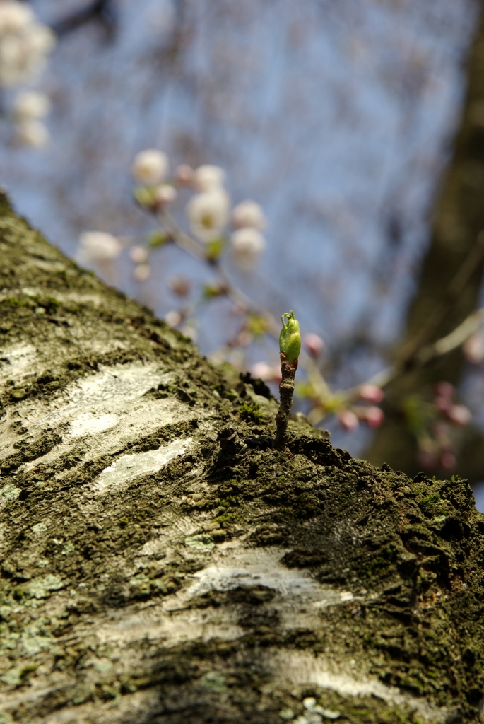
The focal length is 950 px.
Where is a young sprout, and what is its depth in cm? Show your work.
Location: (287, 375)
Opposite edges: (280, 449), (292, 310)
Span in pixels = √((292 - 280)² + (449 - 310)²) = 140 px
Real span ≈ 3.0 cm
Distance from the camera = focal length · real span / span in pixels = 950 · 3.0 / 140 = 20.4 cm
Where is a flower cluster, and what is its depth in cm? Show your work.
Location: (202, 206)
Opposite edges: (135, 157), (263, 249)
Span in pixels = √((263 - 135)² + (249 - 157)²) = 158 px
Real span ≈ 10.1 cm
Distance from the camera = focal length · real span / span in pixels = 950 · 10.1 / 158 = 60.7 cm
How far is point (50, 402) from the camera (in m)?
0.227
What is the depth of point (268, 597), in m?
0.183
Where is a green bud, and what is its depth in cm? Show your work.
Location: (290, 338)
Opposite edges: (290, 363), (291, 310)
Span in pixels = √((291 - 290)² + (363 - 310)²) = 53 px
Real span ≈ 1.2 cm
Distance from the camera = focal length · real span / span in pixels = 950 · 1.2 / 53 = 21.5 cm
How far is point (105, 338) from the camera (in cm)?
25.3
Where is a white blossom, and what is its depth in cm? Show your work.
Location: (208, 213)
Opposite edges: (200, 238), (217, 188)
Span in pixels = √((217 - 200)² + (238 - 188)²) = 53 px
Real span ≈ 3.3 cm
Distance from the camera = focal length · real span / span in pixels = 950 · 3.3 / 53 = 59.2 cm
